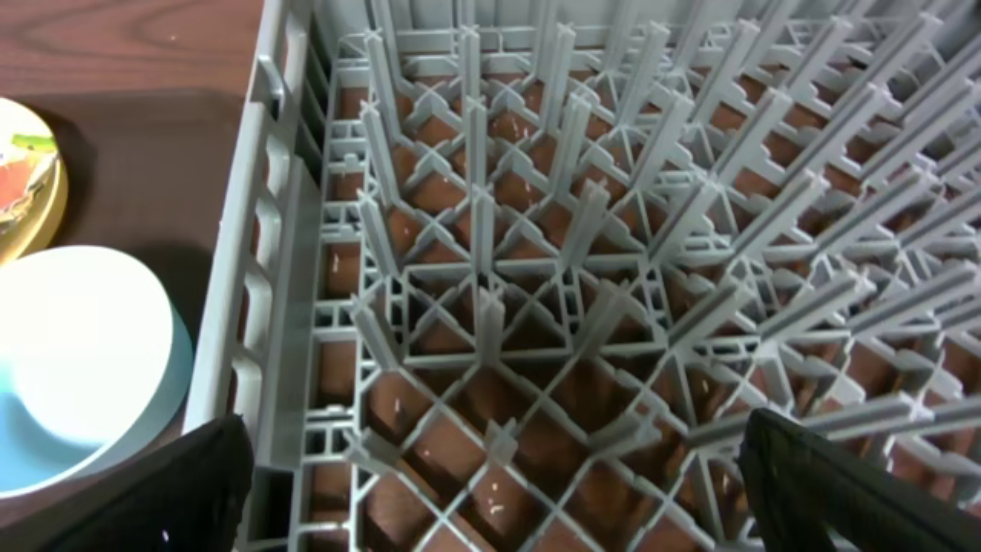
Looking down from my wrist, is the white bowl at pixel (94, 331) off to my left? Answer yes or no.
Yes

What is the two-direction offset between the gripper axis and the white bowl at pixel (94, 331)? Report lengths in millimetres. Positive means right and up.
(-221, -74)

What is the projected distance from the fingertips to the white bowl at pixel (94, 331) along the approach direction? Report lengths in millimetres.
165

